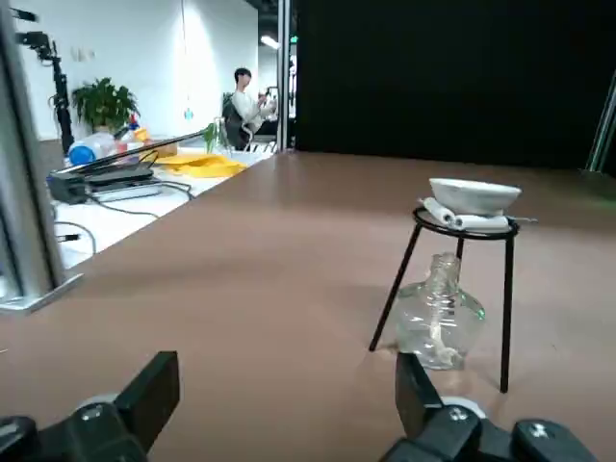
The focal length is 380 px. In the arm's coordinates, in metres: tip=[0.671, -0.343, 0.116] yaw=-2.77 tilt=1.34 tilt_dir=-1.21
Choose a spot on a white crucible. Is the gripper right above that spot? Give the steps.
White crucible: pixel (474, 195)
Spot straight below the gripper: below the picture
Offset right in the picture ≈ 0.123 m
Offset up in the picture ≈ 0.130 m
Picture right, in the arm's axes = (cos(yaw), sin(yaw)) = (cos(-2.77), sin(-2.77)) = (-0.932, -0.363)
Picture up, in the arm's axes = (-sin(yaw), cos(yaw)) = (0.363, -0.932)
Move = offset right * picture right + offset up * picture up = 0.123 * (-0.932, -0.363) + 0.130 * (0.363, -0.932) = (-0.067, -0.166) m
Goal = tip + move = (0.671, -0.343) + (-0.067, -0.166) = (0.604, -0.509) m
Length of the move = sqrt((-0.067)^2 + (-0.166)^2) = 0.179 m
Lined up (within 0.02 m)? 0.179 >= 0.02, so no
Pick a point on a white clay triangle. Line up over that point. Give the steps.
White clay triangle: pixel (452, 218)
Spot straight below the gripper: below the picture
Offset right in the picture ≈ 0.110 m
Offset up in the picture ≈ 0.131 m
Picture right, in the arm's axes = (cos(yaw), sin(yaw)) = (cos(-2.77), sin(-2.77)) = (-0.932, -0.363)
Picture up, in the arm's axes = (-sin(yaw), cos(yaw)) = (0.363, -0.932)
Move = offset right * picture right + offset up * picture up = 0.110 * (-0.932, -0.363) + 0.131 * (0.363, -0.932) = (-0.055, -0.162) m
Goal = tip + move = (0.671, -0.343) + (-0.055, -0.162) = (0.616, -0.505) m
Length of the move = sqrt((-0.055)^2 + (-0.162)^2) = 0.171 m
Already lined up (within 0.02 m)? 0.171 >= 0.02, so no
